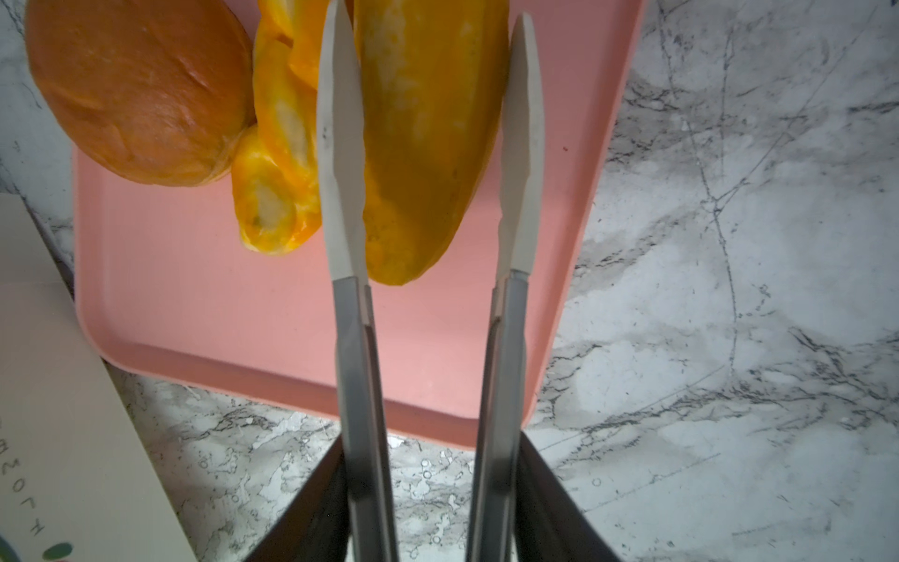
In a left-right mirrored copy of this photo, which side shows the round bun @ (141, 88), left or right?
right
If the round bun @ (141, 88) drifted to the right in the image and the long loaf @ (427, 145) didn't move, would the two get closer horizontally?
yes
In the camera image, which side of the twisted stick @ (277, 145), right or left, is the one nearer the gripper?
right
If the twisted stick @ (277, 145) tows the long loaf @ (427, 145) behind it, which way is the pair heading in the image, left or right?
left
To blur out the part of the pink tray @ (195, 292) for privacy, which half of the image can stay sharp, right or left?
right
